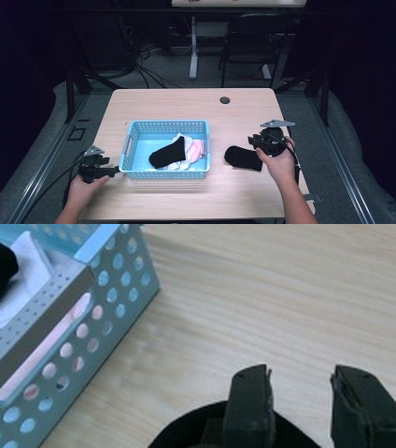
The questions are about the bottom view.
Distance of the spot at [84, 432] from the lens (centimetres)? 25.5 centimetres from the camera.
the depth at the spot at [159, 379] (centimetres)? I'd say 26.7 centimetres.
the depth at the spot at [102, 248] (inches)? Roughly 8.9 inches.
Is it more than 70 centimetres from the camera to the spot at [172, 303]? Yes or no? No.
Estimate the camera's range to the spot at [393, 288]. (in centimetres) Approximately 27.2 centimetres.
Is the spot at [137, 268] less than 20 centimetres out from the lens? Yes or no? No.
